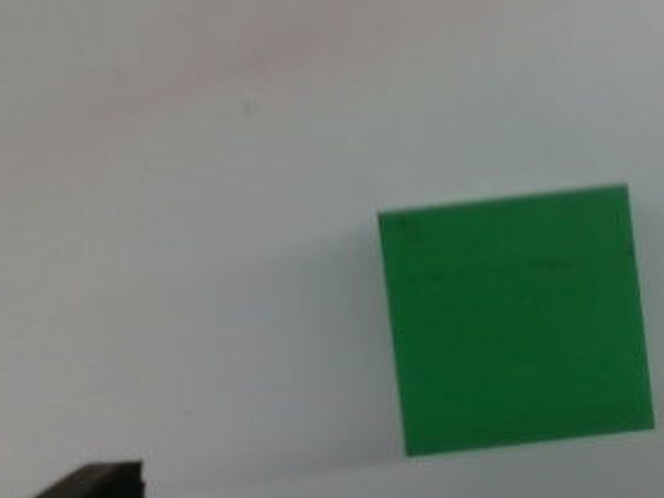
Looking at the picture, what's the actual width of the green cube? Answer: Best guess: 0.050 meters.
